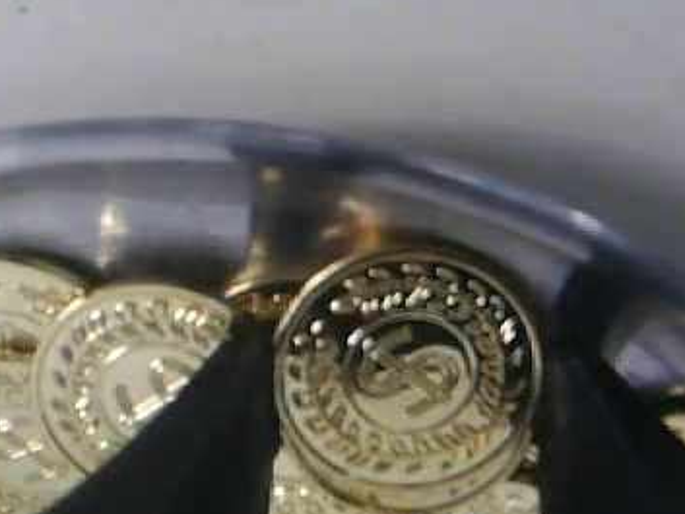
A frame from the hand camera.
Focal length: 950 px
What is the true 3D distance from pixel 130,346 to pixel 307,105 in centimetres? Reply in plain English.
Around 4.0 cm.
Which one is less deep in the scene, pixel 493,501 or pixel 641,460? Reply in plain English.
Looks like pixel 641,460.
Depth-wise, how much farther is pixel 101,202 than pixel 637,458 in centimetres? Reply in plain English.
Roughly 3.3 cm.
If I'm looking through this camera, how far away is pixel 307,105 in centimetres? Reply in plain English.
Somewhere near 12.0 cm.
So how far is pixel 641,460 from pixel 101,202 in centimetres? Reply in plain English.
It comes to 7.1 cm.
